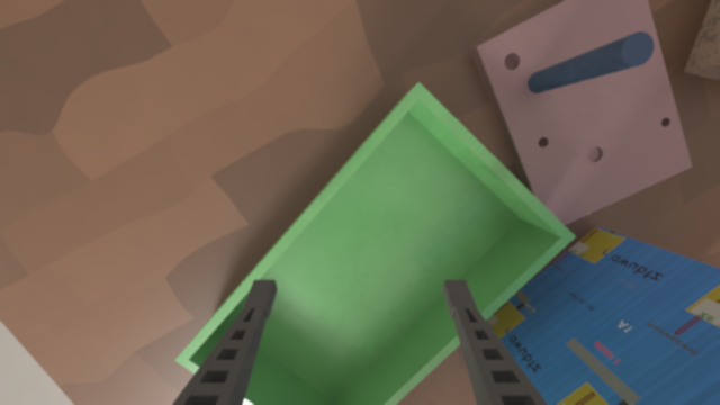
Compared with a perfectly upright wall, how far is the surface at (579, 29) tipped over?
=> 90 degrees
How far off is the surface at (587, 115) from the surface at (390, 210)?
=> 5 in
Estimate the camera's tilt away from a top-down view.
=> 12 degrees
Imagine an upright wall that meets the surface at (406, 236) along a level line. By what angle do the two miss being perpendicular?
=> 0 degrees
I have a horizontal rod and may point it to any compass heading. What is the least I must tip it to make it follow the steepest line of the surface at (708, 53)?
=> 90 degrees
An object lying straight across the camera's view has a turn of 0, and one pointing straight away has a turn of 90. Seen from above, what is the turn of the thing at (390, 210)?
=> 48 degrees
